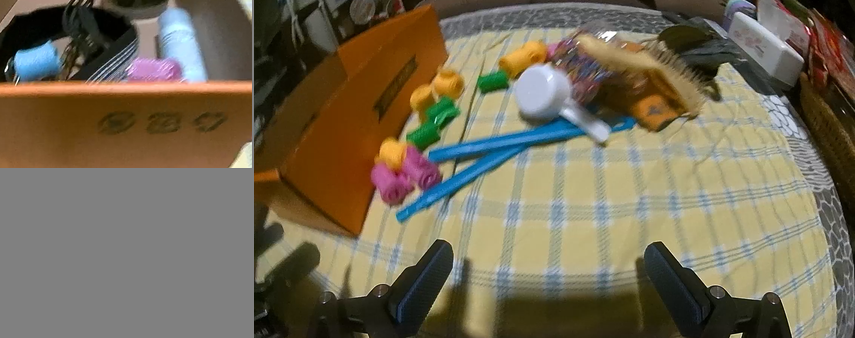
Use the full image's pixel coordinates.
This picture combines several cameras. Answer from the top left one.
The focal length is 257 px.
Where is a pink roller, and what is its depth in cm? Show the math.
Location: (155, 69)
Endpoints: (126, 70), (181, 70)
Apparent span = 181 − 126 = 55 px
Actual span ≈ 3.3 cm
Distance from the camera = focal length × actual span ÷ apparent span = 257 × 3.3 ÷ 55 = 15.4 cm
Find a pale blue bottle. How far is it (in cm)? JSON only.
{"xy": [182, 39], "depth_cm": 20.5}
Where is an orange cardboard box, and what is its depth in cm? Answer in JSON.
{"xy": [61, 126], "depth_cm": 10.0}
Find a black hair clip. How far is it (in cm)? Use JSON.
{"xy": [82, 22], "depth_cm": 20.2}
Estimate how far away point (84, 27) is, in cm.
20.1
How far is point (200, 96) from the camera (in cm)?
9.2
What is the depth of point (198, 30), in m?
0.223
